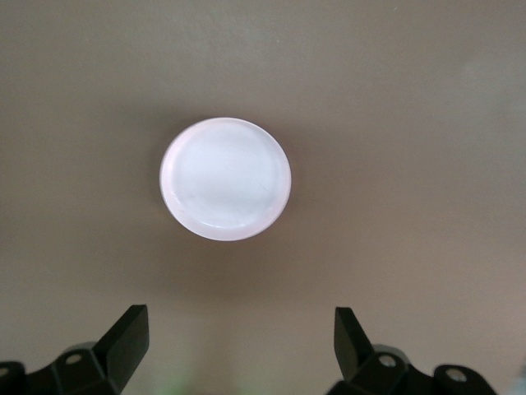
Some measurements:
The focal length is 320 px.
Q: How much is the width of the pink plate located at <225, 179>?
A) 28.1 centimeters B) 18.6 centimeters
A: B)
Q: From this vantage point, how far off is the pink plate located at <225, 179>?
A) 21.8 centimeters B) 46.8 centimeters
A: B)
